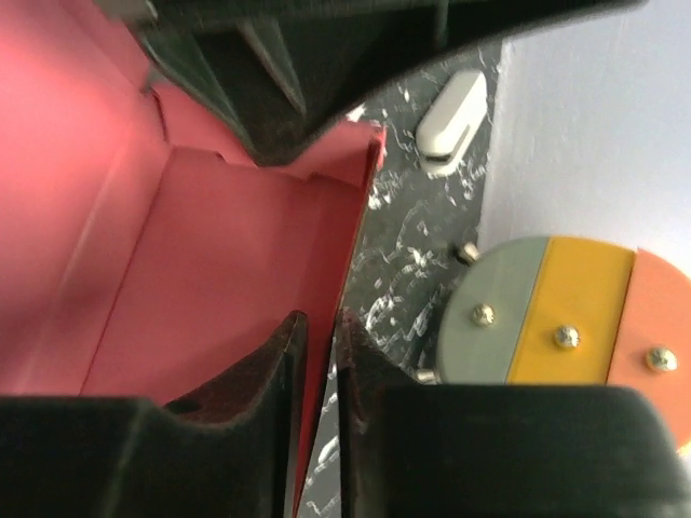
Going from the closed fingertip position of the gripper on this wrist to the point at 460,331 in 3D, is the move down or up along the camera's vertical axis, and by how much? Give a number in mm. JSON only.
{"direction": "down", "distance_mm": 54}

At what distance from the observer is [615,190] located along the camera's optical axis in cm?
53.9

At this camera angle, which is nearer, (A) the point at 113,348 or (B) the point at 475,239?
(A) the point at 113,348

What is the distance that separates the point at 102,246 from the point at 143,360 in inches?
1.59

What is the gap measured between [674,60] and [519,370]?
354 mm

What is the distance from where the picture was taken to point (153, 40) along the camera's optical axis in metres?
0.098

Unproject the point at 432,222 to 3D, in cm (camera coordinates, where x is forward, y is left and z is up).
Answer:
(45.3, -8.4, 3.5)

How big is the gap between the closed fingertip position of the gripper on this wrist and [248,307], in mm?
26

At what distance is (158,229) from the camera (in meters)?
0.167

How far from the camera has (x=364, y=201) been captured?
0.160 m

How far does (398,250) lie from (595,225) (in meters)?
0.308

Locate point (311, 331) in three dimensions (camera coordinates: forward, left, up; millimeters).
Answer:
(150, 11, -23)

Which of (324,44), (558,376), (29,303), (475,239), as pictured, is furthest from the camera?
(475,239)

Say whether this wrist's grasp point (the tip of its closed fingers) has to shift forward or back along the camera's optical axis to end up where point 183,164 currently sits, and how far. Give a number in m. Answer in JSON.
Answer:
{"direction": "forward", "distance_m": 0.024}

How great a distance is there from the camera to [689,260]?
518 mm

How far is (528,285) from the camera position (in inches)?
18.42

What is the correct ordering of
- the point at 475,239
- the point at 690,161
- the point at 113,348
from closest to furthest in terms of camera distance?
the point at 113,348, the point at 690,161, the point at 475,239

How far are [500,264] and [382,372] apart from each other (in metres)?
0.429

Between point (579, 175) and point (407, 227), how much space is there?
0.283m

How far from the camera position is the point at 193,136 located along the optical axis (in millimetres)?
166

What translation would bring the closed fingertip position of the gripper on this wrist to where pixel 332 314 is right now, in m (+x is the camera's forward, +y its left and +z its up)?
(0.003, -0.004, 0.001)

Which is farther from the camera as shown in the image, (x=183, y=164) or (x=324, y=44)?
(x=183, y=164)

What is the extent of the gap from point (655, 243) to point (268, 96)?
551mm

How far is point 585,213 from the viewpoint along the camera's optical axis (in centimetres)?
56.4

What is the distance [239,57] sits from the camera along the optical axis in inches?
4.64

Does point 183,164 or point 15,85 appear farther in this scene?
point 183,164

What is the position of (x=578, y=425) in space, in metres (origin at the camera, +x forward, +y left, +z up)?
(0.032, -0.016, -0.011)
